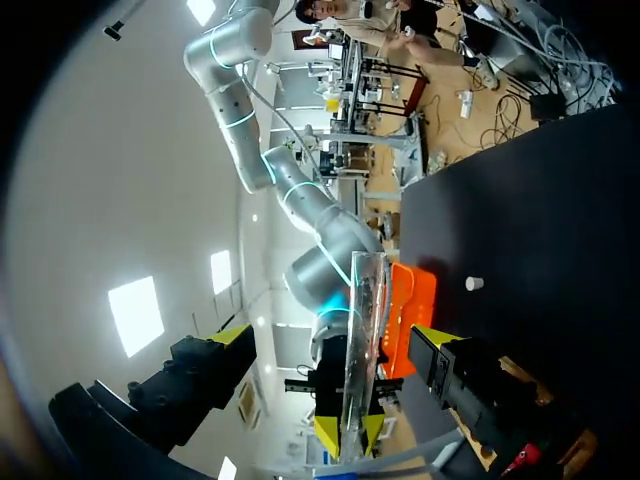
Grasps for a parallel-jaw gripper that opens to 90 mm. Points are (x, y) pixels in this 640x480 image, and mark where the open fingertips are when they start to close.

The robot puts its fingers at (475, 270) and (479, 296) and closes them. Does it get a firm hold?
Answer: Yes

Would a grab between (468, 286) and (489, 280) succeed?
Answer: Yes

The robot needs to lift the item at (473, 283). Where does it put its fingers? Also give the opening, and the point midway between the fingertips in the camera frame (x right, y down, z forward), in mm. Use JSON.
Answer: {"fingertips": [[478, 270], [478, 296]], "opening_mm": 42, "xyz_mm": [238, 53, 280]}

